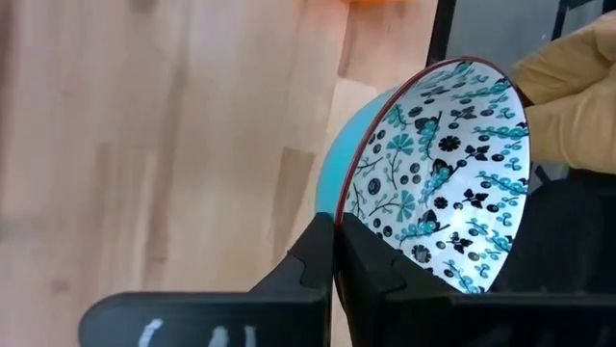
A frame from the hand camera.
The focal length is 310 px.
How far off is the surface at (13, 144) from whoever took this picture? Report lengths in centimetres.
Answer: Roughly 19.7 cm from the viewpoint.
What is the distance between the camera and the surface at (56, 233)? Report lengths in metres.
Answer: Roughly 0.212 m from the viewpoint.
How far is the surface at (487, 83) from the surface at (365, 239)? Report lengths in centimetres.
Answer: Approximately 10.4 cm.
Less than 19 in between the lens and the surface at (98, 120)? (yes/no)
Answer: yes
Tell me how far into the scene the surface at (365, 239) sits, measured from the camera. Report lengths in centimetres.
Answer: Depth: 8.4 cm.
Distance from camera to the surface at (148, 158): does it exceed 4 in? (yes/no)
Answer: yes
